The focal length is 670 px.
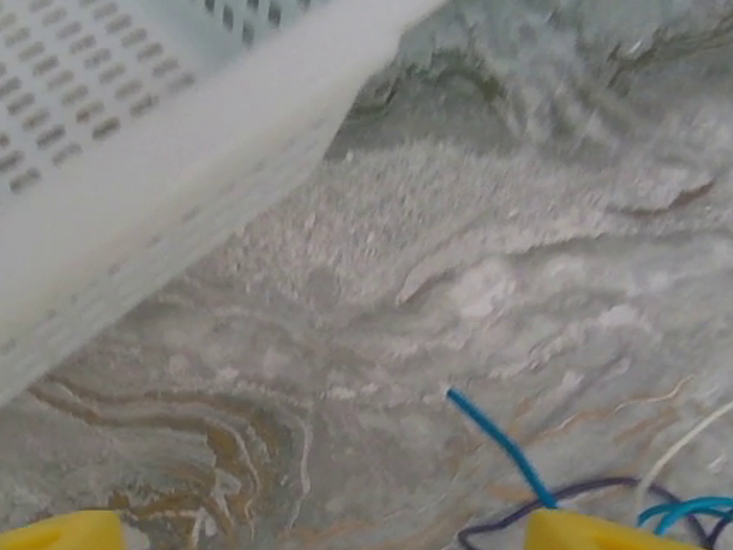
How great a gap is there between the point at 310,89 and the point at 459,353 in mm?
111

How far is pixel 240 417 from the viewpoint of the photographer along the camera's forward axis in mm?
188

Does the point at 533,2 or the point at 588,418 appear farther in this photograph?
the point at 533,2

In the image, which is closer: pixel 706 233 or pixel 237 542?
pixel 237 542

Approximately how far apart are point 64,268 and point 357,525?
116 millimetres

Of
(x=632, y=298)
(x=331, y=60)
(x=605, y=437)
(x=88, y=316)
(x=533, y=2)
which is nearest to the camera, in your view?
(x=331, y=60)

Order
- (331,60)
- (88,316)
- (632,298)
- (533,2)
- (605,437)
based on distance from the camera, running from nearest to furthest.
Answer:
(331,60)
(88,316)
(605,437)
(632,298)
(533,2)

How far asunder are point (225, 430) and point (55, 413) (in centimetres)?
4.9

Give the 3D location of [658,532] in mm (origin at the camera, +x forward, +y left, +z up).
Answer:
(183, -78, -69)

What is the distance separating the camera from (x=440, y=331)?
206 mm

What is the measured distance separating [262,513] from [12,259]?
111mm

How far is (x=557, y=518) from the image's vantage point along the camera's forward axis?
0.284 ft

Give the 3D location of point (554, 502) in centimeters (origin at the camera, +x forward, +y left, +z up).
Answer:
(18.4, -5.1, -6.2)

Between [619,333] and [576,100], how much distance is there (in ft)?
0.299

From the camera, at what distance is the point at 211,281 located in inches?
8.14

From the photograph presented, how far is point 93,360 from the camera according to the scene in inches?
7.59

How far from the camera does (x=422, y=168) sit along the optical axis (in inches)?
9.17

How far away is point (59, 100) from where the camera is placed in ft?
0.743

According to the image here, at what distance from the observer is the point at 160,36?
24.3 cm

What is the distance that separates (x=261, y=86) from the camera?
11.0cm

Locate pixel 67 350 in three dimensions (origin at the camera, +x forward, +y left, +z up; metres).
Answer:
(0.182, 0.084, -0.021)

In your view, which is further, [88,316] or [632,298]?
[632,298]

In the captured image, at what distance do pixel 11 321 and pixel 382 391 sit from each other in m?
0.123
